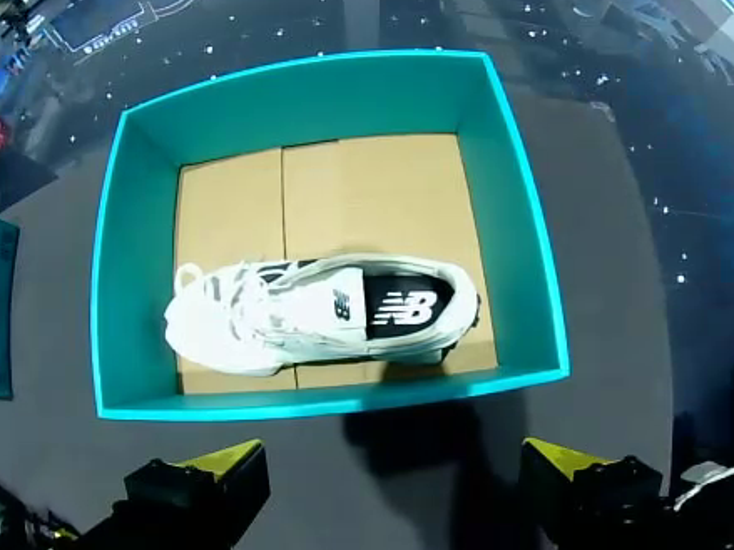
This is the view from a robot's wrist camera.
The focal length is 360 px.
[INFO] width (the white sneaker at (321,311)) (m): 0.080
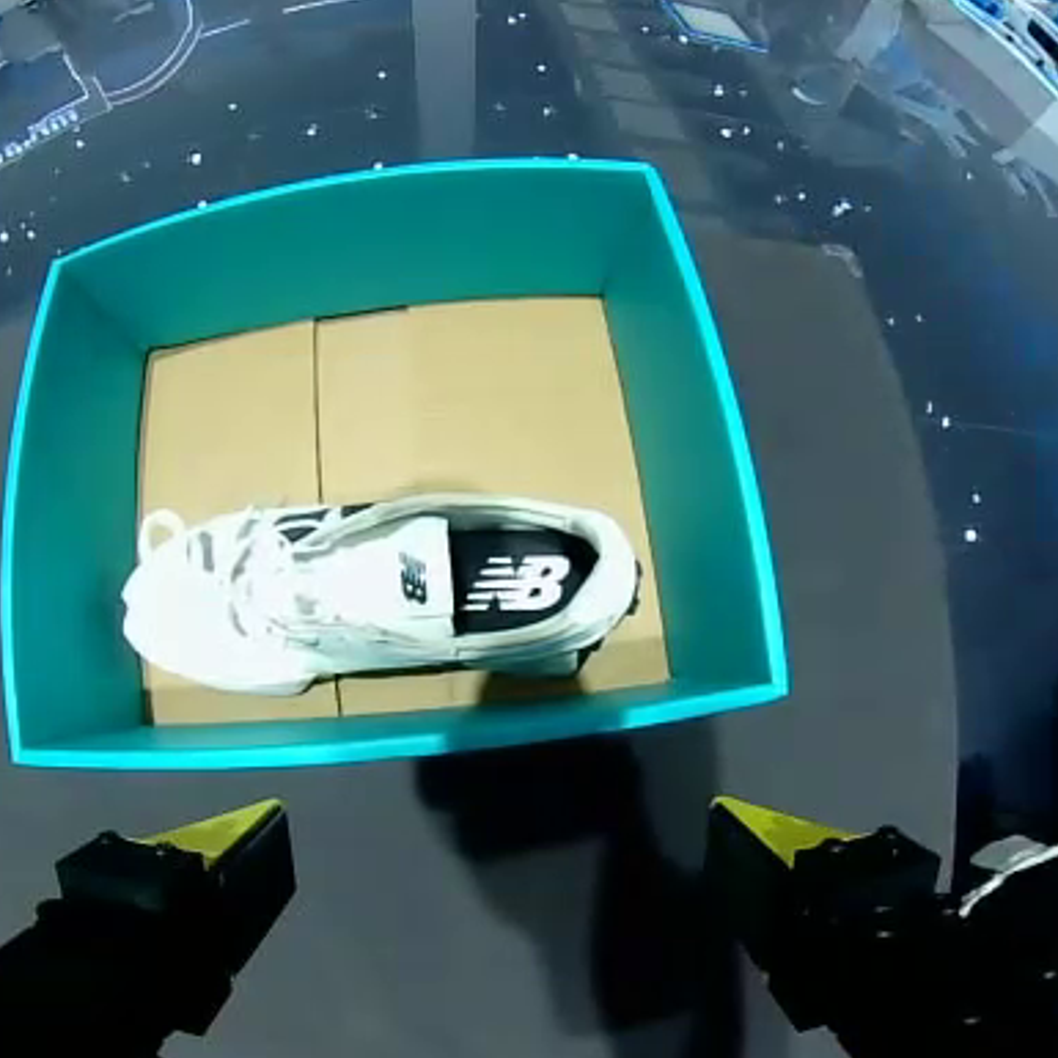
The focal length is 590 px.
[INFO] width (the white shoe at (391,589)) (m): 0.078
